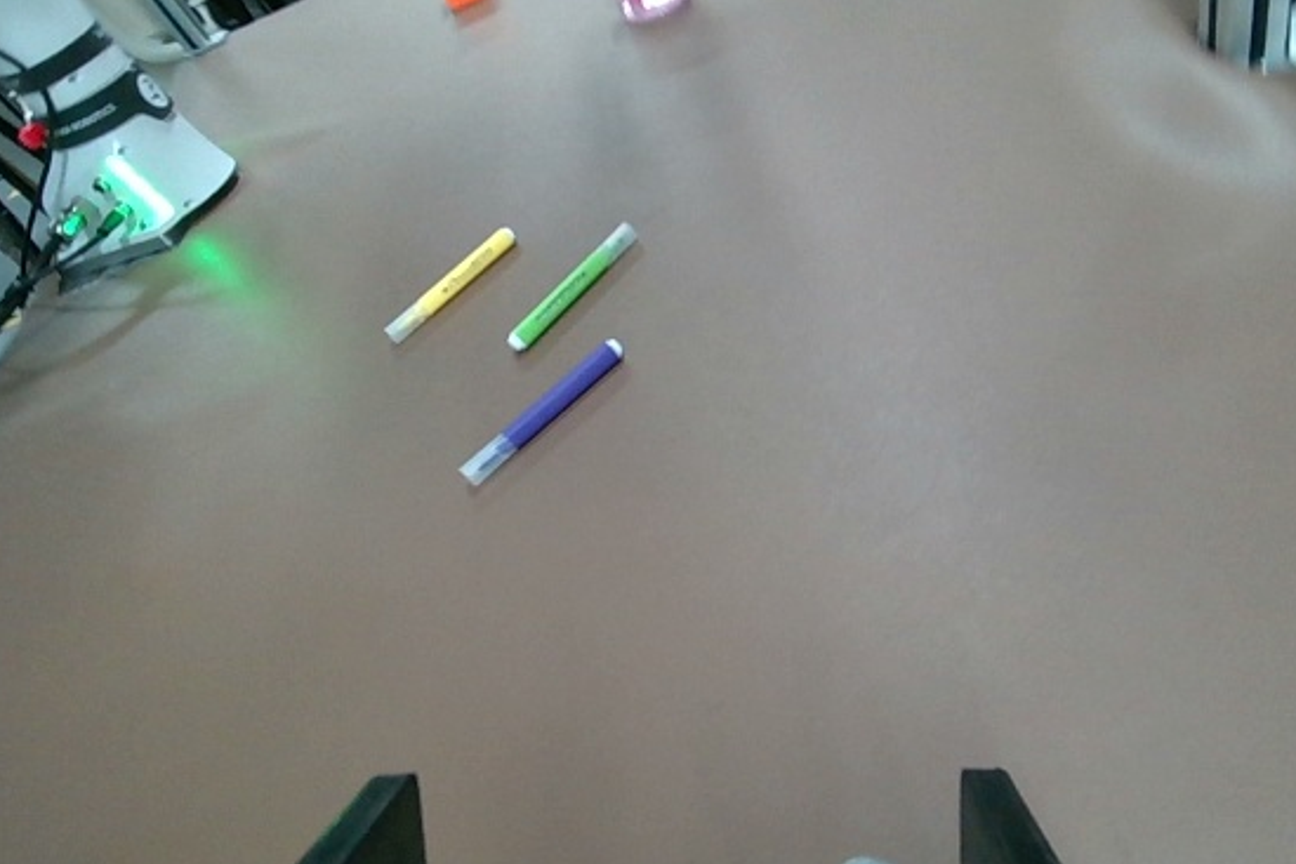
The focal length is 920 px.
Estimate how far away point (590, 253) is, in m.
0.71
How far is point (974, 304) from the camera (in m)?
0.54
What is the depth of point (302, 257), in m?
0.88
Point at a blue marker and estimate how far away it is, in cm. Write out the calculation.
Location: (592, 368)
Edges: (467, 479), (620, 343)
Span in the image = √((620 − 467)² + (479 − 343)²) = 205 px
Real span ≈ 13.3 cm
Distance from the camera = focal length × real span ÷ span in the image = 920 × 13.3 ÷ 205 = 59.7 cm
